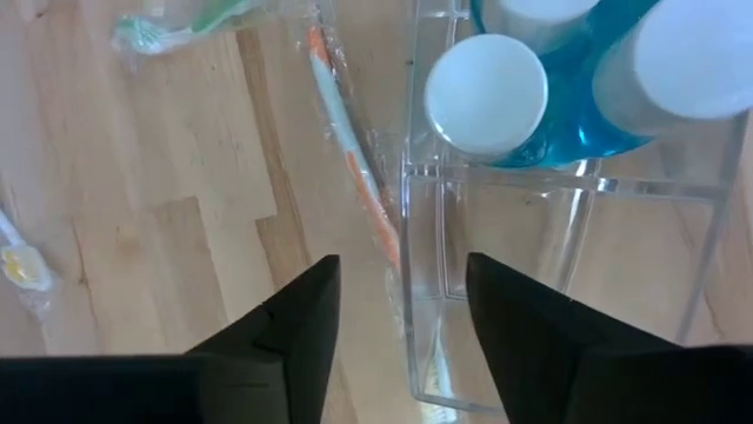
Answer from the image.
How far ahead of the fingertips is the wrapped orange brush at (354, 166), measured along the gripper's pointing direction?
3.1 in

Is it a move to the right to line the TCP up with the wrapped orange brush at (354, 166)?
no

